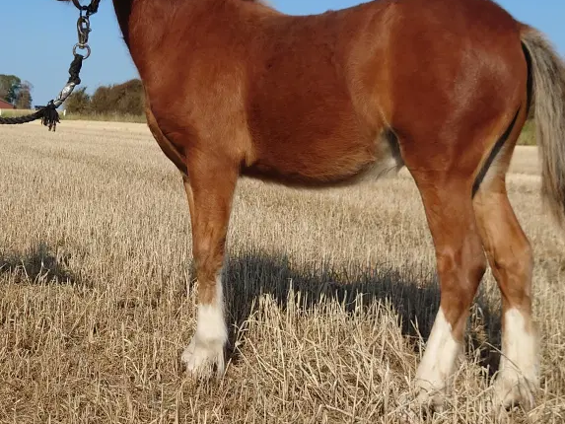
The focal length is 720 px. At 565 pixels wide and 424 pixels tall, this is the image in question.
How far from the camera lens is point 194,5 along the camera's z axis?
14.4ft

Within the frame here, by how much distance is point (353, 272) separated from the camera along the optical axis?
656cm

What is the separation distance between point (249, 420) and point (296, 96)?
170 centimetres

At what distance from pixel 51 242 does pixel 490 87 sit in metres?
4.99

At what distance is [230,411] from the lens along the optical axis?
3543 mm

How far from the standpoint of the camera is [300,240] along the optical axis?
7.66 metres

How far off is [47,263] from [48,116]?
212cm

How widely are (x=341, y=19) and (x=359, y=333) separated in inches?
72.0

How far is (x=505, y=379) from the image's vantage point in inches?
150

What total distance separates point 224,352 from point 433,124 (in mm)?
1858

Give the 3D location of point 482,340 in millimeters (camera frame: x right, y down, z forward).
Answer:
(1294, 832, 4757)

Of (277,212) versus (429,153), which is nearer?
(429,153)

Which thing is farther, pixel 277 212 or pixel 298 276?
pixel 277 212

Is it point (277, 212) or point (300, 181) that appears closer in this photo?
point (300, 181)

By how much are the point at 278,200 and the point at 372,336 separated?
22.0 feet

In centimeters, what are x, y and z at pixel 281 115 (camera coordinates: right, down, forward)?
(-1, -53, 395)

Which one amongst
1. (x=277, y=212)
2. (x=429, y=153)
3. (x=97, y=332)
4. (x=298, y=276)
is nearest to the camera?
(x=429, y=153)

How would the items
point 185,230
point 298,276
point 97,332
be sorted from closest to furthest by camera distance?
point 97,332 → point 298,276 → point 185,230

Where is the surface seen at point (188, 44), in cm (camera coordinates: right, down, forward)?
(-56, -100, 425)

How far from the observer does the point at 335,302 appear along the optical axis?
485 cm

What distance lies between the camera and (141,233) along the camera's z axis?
24.3ft

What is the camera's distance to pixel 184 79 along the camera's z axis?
418cm

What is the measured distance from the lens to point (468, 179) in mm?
3662
